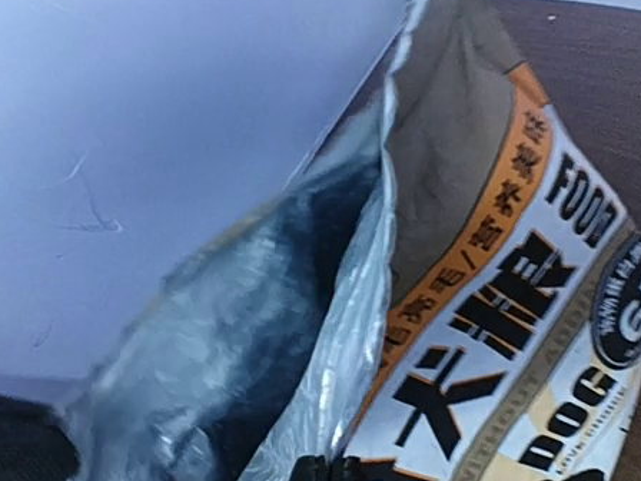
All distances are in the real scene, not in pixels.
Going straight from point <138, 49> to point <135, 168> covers 13.0 centimetres.
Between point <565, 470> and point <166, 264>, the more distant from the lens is point <166, 264>.
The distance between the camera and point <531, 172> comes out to 15.1 centimetres.
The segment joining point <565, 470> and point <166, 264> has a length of 48.7 centimetres.
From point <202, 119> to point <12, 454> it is 49.4 centimetres.
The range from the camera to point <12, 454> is 8.2 centimetres.
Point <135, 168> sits 50.6 centimetres from the camera.
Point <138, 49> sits 46.0 centimetres from the camera.
